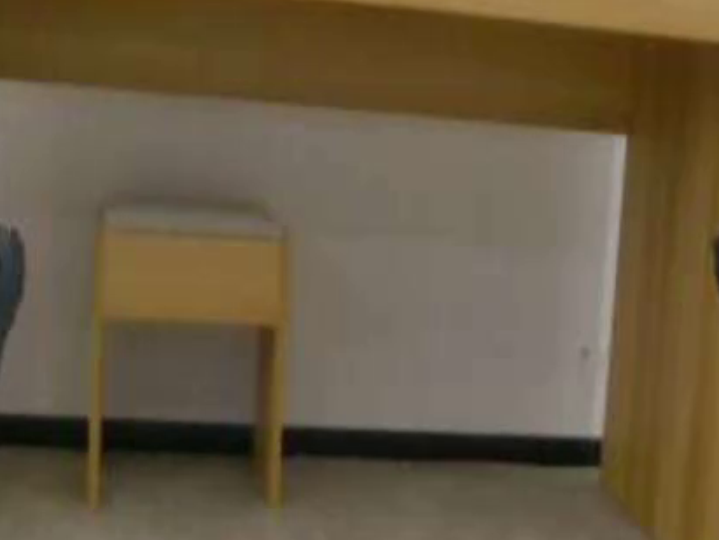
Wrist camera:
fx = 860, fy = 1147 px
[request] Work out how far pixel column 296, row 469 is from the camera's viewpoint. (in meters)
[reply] approx. 1.713 m
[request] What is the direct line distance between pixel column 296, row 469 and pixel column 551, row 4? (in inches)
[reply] approx. 32.6 in
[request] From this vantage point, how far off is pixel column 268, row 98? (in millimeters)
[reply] approx. 1636 mm
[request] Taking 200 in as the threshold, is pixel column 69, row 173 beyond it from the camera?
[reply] no
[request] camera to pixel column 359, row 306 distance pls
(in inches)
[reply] approx. 71.2 in
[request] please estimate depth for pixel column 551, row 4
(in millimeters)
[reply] approx. 1379 mm
